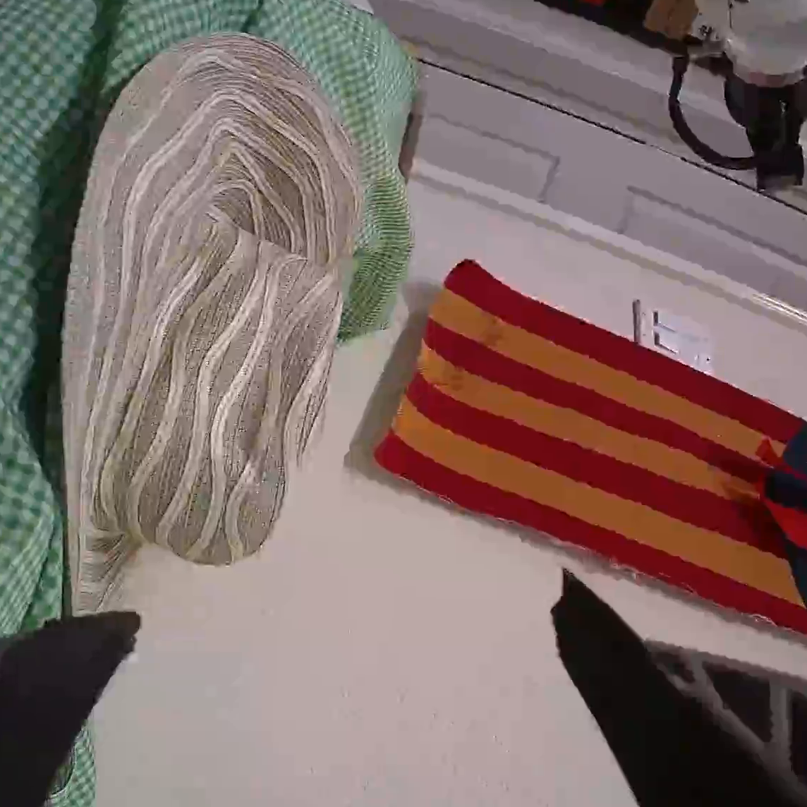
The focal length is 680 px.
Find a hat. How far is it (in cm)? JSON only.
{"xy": [211, 310], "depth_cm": 34.4}
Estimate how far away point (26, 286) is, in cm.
22.7
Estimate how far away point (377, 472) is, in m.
0.667
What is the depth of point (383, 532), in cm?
62.8
